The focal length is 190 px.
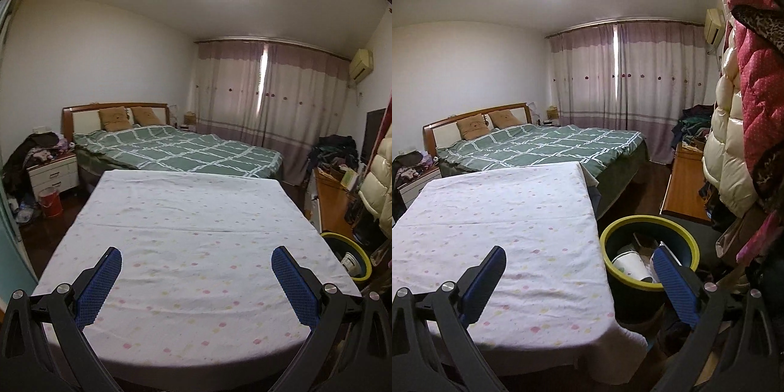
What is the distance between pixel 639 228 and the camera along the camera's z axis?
48.3 cm

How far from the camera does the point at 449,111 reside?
182.5 centimetres

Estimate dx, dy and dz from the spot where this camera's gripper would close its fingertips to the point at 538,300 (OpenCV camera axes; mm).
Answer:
(-63, 109, 94)

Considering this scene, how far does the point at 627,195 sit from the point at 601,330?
1.968 m

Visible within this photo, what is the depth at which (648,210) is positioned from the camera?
1.826 m

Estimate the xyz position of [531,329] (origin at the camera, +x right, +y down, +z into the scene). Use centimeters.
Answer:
(-7.0, 17.0, 18.2)

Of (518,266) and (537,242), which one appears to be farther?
(537,242)

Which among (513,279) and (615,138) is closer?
(513,279)

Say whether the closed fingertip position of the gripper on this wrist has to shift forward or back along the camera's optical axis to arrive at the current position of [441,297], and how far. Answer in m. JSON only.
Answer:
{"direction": "back", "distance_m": 0.076}

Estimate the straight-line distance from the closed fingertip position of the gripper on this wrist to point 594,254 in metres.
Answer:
0.187

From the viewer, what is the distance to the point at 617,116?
2.952 m

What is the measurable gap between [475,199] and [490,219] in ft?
0.447

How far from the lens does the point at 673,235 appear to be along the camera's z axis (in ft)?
1.464

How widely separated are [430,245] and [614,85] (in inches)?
128.57

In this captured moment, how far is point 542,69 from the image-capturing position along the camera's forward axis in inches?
119.58

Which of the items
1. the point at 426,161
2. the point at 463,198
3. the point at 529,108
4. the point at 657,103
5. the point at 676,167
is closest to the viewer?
the point at 463,198

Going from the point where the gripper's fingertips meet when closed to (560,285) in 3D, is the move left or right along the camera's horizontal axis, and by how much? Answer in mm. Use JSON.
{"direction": "left", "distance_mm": 34}

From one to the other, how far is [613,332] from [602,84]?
340.5 cm

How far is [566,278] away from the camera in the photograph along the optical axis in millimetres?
260

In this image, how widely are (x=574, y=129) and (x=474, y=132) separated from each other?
1.405 m

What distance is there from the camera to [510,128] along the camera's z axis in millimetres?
2386

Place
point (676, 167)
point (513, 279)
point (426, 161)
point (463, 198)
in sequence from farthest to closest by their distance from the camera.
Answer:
1. point (426, 161)
2. point (676, 167)
3. point (463, 198)
4. point (513, 279)

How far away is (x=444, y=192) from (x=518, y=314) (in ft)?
1.800

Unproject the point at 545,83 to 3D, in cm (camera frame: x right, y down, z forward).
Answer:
(-84.4, -231.5, 325.2)

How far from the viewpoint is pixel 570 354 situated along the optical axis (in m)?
0.165

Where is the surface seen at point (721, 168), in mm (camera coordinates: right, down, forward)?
(350, -72, 388)

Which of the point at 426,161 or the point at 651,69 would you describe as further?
the point at 651,69
